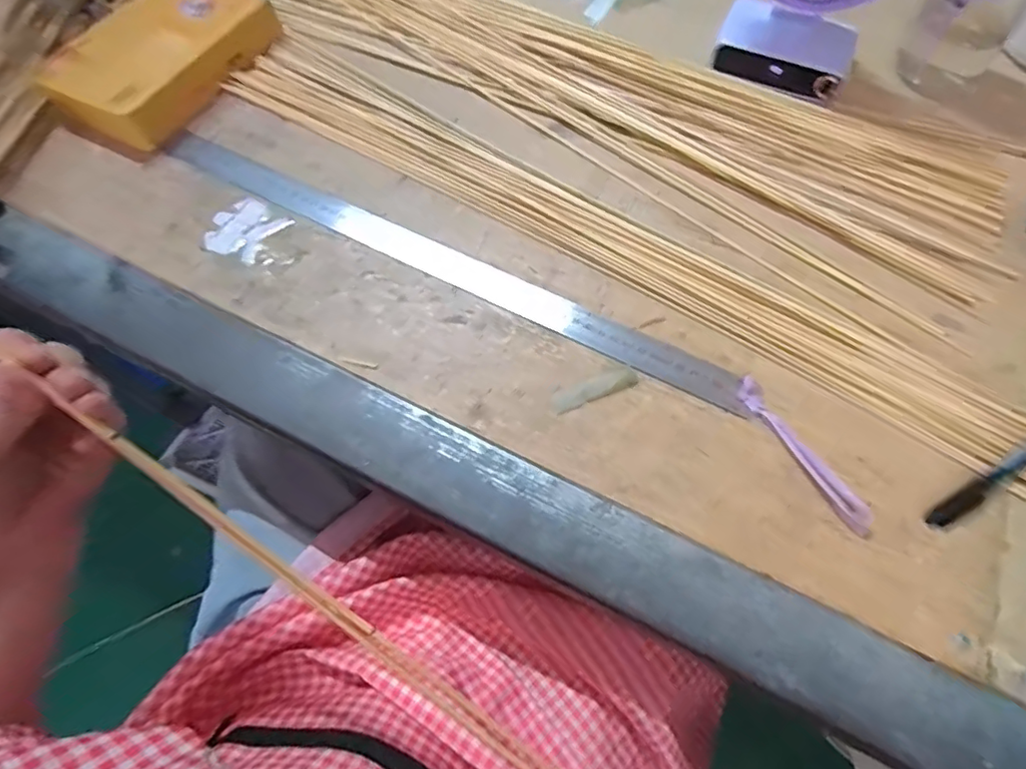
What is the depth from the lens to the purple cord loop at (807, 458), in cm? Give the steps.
Opposite edges: (738, 385), (870, 530)
Physical size parallel to the image plane ≈ 13.1 cm
Size in the image = √((870 − 738)² + (530 − 385)²) = 196 px
Focal length ≈ 580 px
Distance from the camera = focal length × physical size / size in the image = 580 × 13.1 / 196 = 38.8 cm
